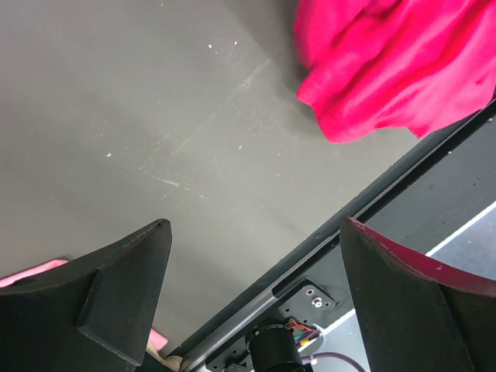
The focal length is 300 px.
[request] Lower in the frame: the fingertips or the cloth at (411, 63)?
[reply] the fingertips
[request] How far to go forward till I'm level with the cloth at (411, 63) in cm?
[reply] 13.0 centimetres
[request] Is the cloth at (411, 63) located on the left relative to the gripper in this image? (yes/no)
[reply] no
